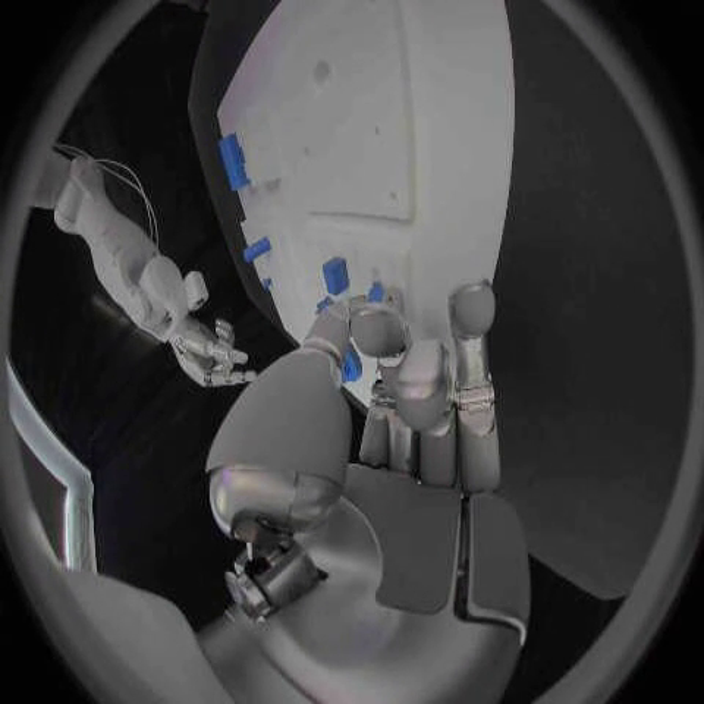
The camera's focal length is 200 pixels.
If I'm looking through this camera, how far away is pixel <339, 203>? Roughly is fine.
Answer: 149 mm
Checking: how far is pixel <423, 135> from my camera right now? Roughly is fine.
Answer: 84 mm
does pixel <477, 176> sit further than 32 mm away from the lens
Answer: yes
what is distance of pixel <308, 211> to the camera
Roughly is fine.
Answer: 181 mm
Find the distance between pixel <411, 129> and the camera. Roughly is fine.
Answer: 84 mm
